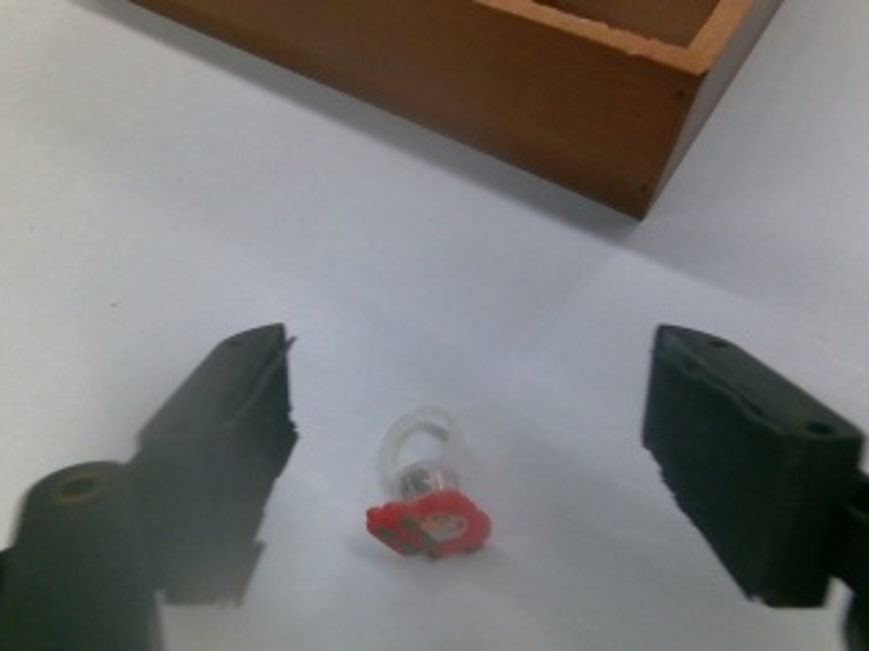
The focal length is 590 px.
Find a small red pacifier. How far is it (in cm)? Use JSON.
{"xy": [433, 522], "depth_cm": 12.0}
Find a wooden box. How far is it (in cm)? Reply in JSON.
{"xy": [574, 85], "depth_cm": 14.7}
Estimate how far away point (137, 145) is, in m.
0.205
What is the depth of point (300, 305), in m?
0.167
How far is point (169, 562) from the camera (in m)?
0.070
